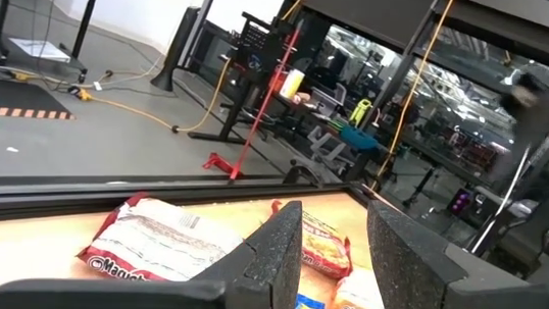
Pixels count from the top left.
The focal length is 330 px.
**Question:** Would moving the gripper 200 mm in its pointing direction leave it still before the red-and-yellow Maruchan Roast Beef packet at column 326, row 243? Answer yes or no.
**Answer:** yes

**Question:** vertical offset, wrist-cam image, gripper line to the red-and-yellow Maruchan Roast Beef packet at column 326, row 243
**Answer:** 226 mm down.

